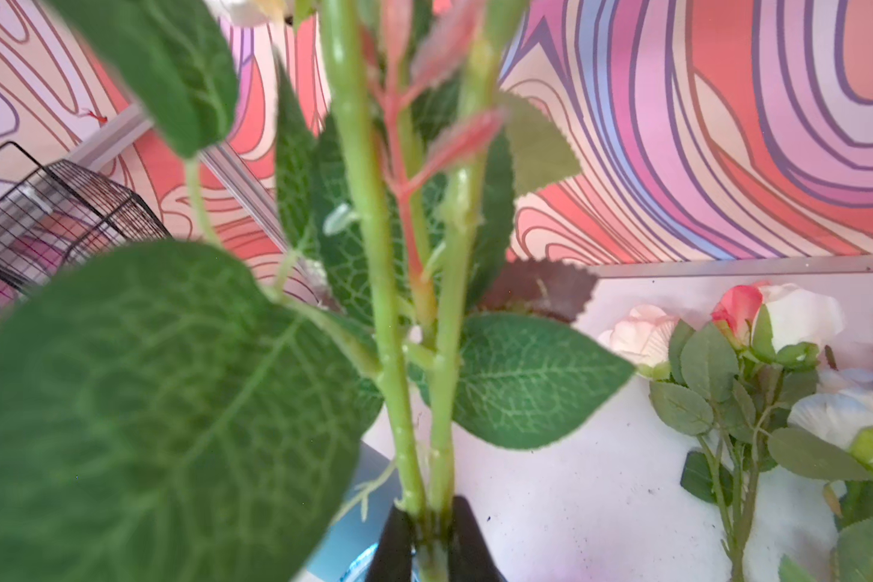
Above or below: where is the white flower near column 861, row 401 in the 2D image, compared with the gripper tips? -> above
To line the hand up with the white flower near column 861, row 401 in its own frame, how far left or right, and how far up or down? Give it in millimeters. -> right: 281mm, down: 87mm
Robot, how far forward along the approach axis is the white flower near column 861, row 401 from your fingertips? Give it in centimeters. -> ~13.4cm
